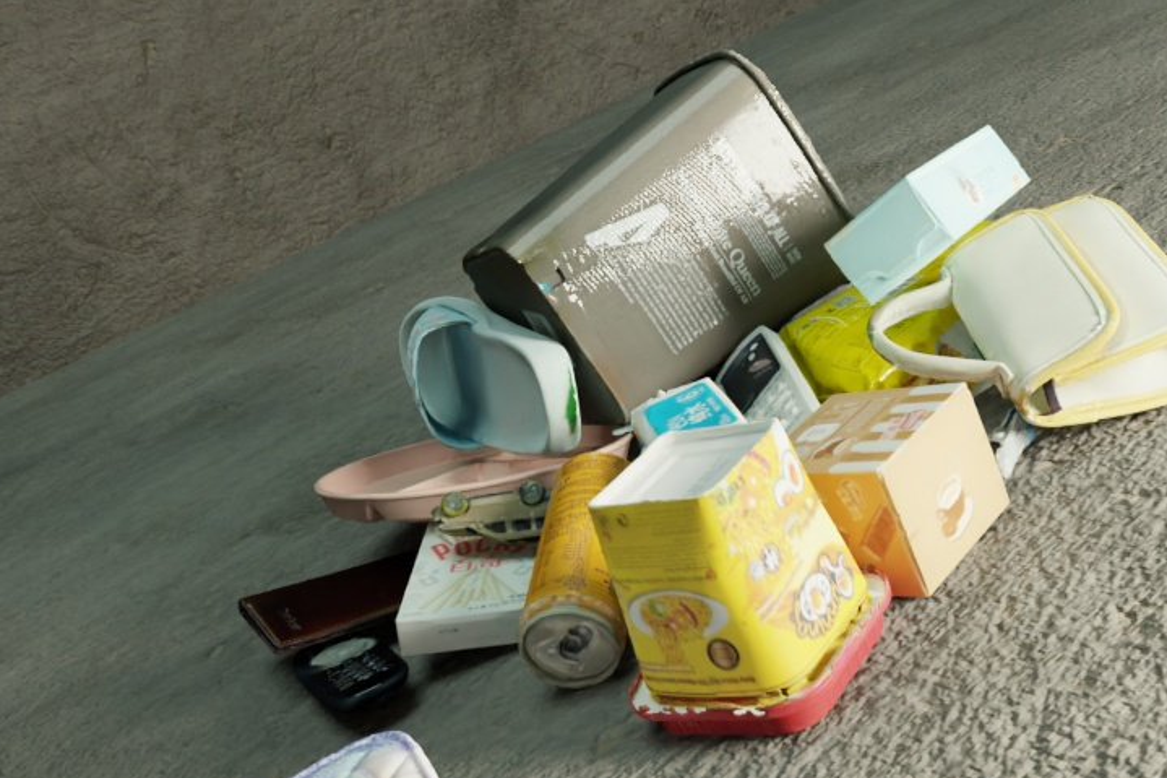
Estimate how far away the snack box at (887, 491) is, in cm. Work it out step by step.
Opposite edges: (831, 396), (931, 595)
Physical span ≈ 11.9 cm
Span in pixels = √((931 − 831)² + (595 − 396)²) = 223 px
Focal length ≈ 1490 px
Distance = focal length × physical span / span in pixels = 1490 × 11.9 / 223 = 79.5 cm
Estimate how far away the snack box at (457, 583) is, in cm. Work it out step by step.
Opposite edges: (405, 591), (527, 591)
Physical span ≈ 7.7 cm
Span in pixels = 527 − 405 = 122 px
Distance = focal length × physical span / span in pixels = 1490 × 7.7 / 122 = 94.0 cm
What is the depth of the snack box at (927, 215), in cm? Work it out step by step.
Opposite edges: (847, 279), (1009, 148)
Physical span ≈ 13.6 cm
Span in pixels = √((1009 − 847)² + (279 − 148)²) = 208 px
Distance = focal length × physical span / span in pixels = 1490 × 13.6 / 208 = 97.4 cm
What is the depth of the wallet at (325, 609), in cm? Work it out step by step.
Opposite edges: (239, 612), (413, 562)
Physical span ≈ 11.9 cm
Span in pixels = √((413 − 239)² + (612 − 562)²) = 181 px
Distance = focal length × physical span / span in pixels = 1490 × 11.9 / 181 = 98.0 cm
